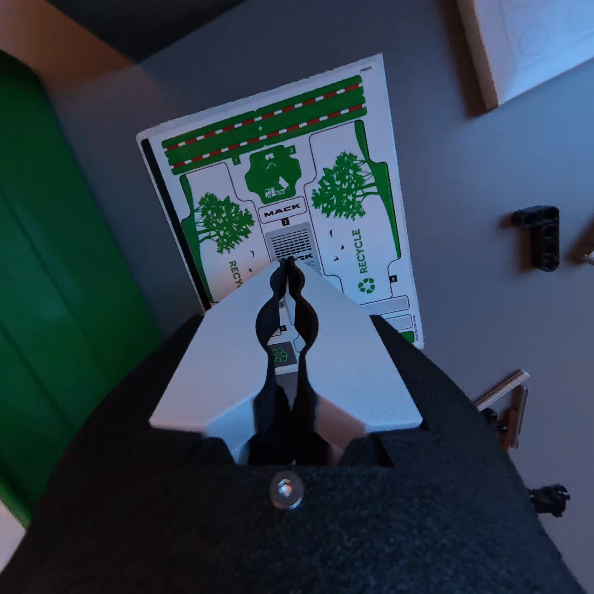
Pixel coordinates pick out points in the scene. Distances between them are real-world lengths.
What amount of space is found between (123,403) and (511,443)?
0.214m

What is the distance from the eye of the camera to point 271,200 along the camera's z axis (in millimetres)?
142

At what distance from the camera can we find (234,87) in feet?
0.414

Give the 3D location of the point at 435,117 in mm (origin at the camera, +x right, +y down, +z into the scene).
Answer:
(61, -80, 126)

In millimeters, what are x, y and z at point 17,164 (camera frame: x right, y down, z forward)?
(-106, -50, 104)

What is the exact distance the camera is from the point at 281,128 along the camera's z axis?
0.430 ft

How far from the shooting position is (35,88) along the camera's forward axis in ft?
0.406

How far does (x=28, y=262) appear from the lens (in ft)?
0.318

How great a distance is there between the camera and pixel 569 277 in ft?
0.483

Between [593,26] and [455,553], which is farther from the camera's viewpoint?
[593,26]

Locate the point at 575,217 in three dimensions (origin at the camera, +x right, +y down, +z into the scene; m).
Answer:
(0.132, -0.038, 0.137)

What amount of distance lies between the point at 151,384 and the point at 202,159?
11.1 cm

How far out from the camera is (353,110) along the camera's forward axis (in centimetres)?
12.7

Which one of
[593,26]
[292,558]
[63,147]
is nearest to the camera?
[292,558]

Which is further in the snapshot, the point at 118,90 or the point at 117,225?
the point at 117,225

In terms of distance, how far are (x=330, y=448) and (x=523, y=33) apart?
0.740 feet

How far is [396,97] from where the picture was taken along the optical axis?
124mm

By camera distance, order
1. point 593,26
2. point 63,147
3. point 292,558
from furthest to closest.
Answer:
1. point 63,147
2. point 593,26
3. point 292,558

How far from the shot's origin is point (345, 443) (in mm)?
70

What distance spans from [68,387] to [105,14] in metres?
0.130

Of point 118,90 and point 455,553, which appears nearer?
point 455,553

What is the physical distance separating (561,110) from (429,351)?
12.5 cm

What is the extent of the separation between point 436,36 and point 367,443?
0.508 feet
